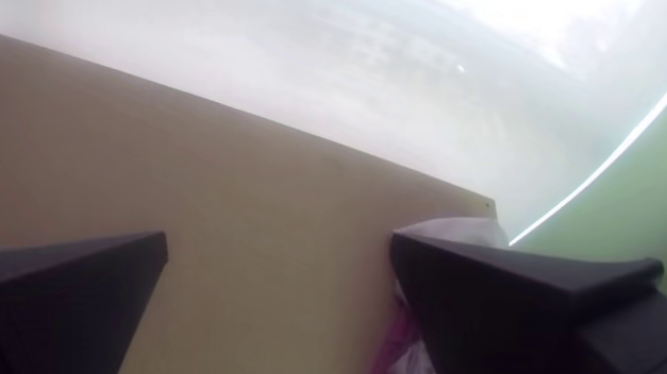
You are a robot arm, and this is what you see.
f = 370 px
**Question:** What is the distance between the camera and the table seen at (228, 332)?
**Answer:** 36.5cm.

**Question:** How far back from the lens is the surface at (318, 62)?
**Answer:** 67.1cm.

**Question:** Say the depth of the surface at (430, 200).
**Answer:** 57.5cm.

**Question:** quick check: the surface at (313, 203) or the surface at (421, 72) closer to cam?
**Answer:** The surface at (313, 203).

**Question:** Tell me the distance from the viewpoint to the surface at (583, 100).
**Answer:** 59.9cm.

